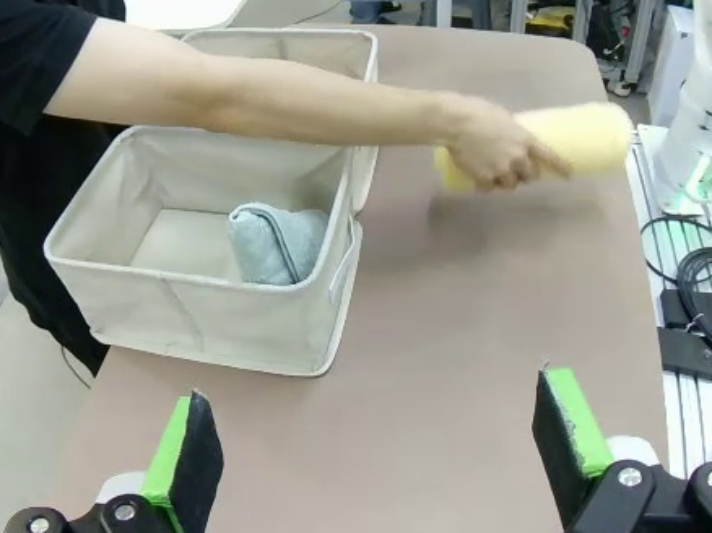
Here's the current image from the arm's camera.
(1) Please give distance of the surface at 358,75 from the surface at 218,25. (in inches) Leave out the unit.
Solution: 18.6
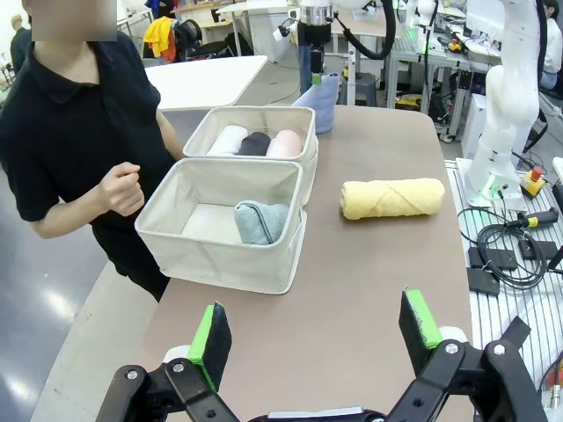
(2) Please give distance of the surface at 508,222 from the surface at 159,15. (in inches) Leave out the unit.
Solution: 181.3
